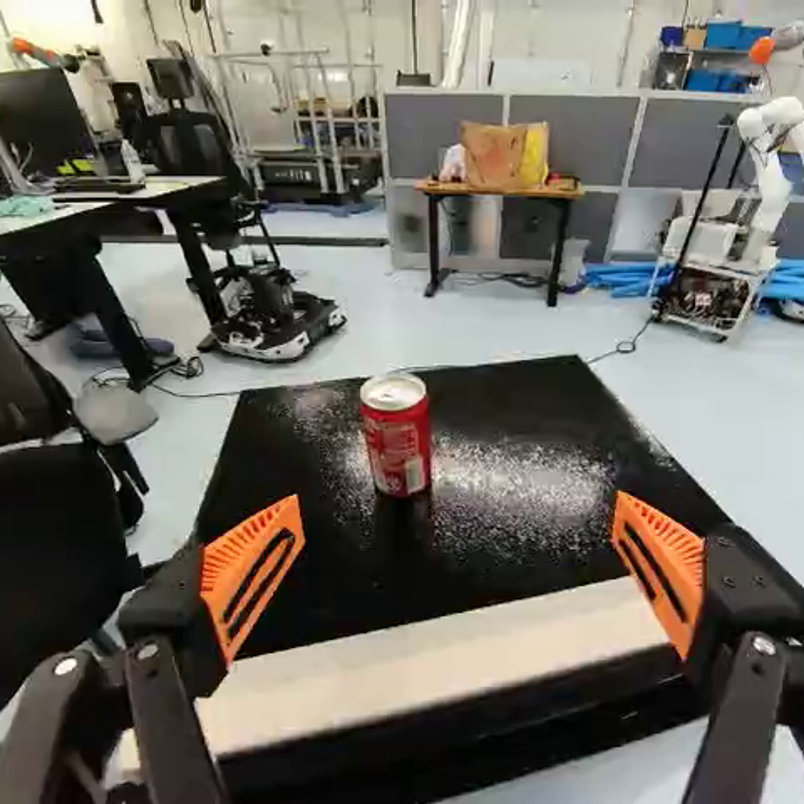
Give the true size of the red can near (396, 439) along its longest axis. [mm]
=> 115 millimeters
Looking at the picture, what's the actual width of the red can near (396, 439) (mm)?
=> 54 millimeters
